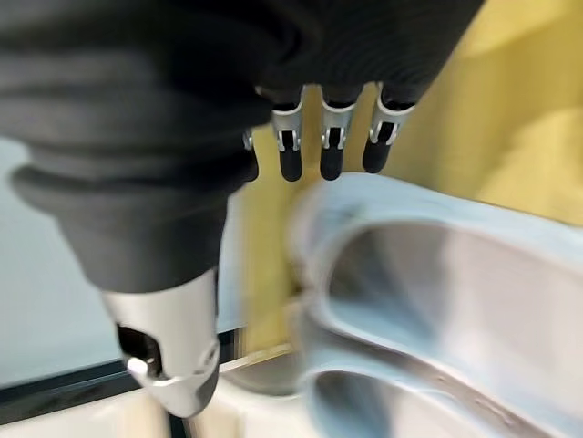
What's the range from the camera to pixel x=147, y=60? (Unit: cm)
3.8

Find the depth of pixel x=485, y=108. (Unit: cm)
16.7

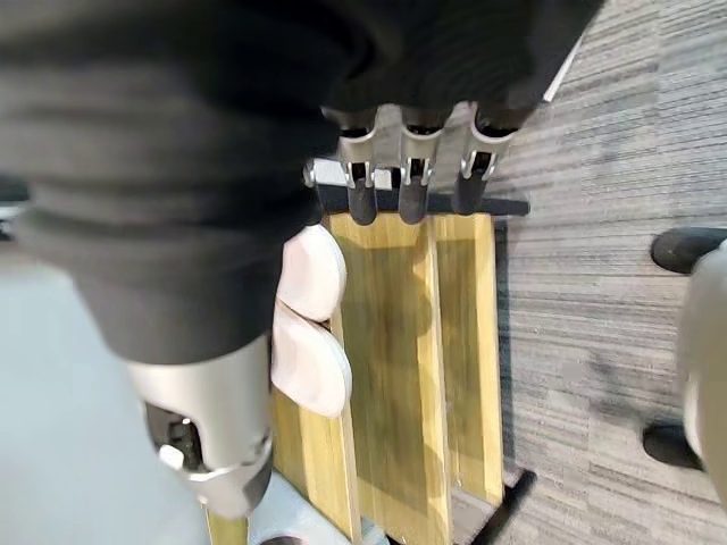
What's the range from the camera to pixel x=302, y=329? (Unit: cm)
35.1

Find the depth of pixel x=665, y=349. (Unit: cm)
52.2

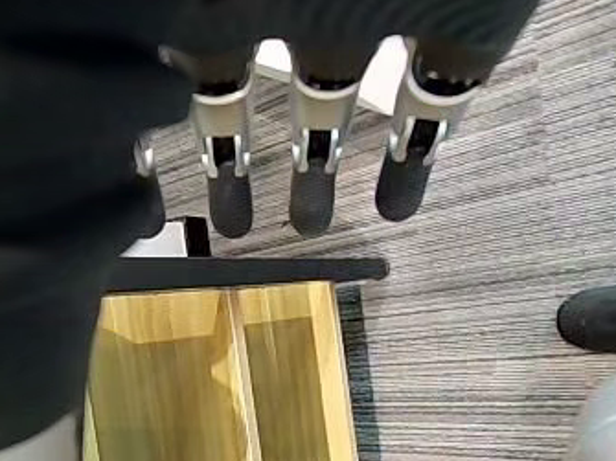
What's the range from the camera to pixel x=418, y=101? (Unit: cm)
15.9

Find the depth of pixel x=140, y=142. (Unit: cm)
6.2

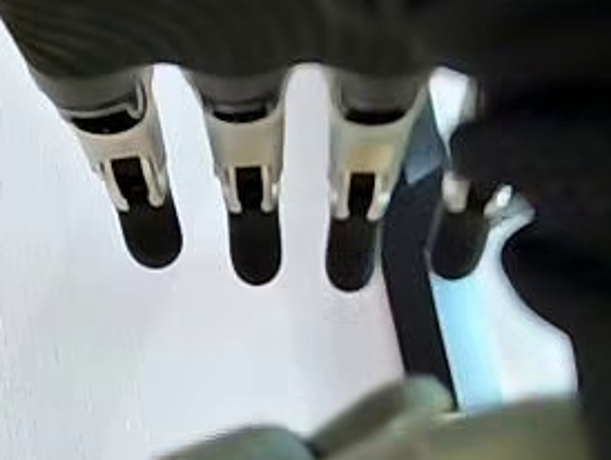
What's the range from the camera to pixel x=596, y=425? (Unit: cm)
6.7

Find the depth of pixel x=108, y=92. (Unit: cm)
11.4

